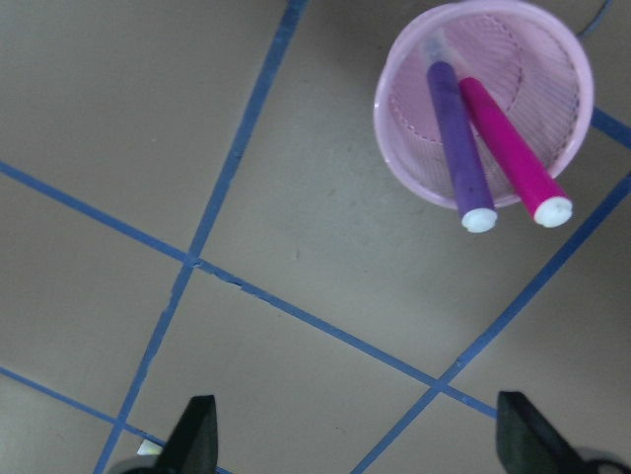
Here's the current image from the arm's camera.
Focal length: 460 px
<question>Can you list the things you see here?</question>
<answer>Cup, two markers, blue lines, gripper fingers</answer>
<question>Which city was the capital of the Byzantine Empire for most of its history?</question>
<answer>Constantinople was its capital for most of its history.</answer>
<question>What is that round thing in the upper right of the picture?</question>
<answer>It's a pale pink cup with a mesh-like pattern inside.</answer>
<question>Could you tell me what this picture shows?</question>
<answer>A gripper's dark fingertips are seen above a grey surface crossed by blue lines, with two markers standing in a pale pink cup.</answer>
<question>Does the end effector need a leftward or rightward shift to align with the pink pen at pixel column 508, row 147?</question>
<answer>right</answer>
